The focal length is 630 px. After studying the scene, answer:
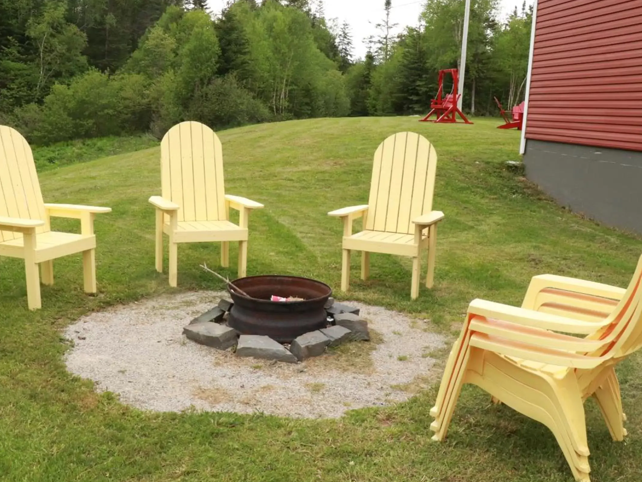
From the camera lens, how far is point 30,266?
12.6 ft

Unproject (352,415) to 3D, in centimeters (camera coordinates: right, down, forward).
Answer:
(14, 77, 281)

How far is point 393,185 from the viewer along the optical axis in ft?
17.4

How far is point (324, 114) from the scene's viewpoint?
116ft

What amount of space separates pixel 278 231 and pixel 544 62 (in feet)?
18.8

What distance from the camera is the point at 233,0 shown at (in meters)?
50.2

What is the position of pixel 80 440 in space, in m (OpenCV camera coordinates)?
(-0.94, 0.78, 2.42)

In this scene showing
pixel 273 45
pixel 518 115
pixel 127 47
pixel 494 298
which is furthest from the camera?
pixel 127 47

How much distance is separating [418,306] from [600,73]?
5698 mm

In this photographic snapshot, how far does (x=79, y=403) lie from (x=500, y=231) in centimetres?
570

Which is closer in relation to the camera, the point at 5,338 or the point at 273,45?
the point at 5,338

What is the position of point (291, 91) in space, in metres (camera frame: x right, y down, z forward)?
(-1.61, -8.05, 33.53)

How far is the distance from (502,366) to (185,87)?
25.1 metres

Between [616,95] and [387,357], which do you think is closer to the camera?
[387,357]

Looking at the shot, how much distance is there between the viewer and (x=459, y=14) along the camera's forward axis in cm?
2931

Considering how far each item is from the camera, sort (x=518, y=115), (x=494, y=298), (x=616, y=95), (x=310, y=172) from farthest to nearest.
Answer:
(x=518, y=115), (x=310, y=172), (x=616, y=95), (x=494, y=298)

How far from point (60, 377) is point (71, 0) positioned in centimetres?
4561

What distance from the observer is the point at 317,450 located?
2.49m

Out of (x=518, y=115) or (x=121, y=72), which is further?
(x=121, y=72)

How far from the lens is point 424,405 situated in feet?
9.65

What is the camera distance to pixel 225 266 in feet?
17.8

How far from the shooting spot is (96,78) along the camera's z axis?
1180 inches

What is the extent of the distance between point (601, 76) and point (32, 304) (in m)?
7.75
